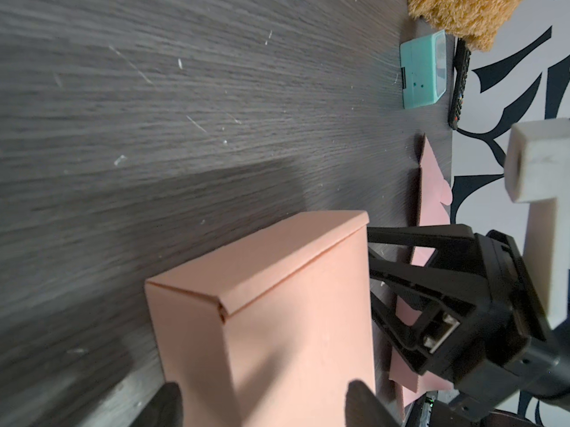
If someone said the teal clock at column 425, row 51 is farther from the camera than the peach box blank at column 260, row 312, would they be right or wrong? Answer: right
If the teal clock at column 425, row 51 is the target, is a rightward correction in the camera view the wrong move? Answer: no
Does a band rising from the image's bottom edge touch the teal clock at column 425, row 51 before it touches the peach box blank at column 260, row 312? Answer: no
Excluding the object nearer the right edge of the view, which one remains, the teal clock at column 425, row 51 or the peach box blank at column 260, row 312? Answer: the peach box blank
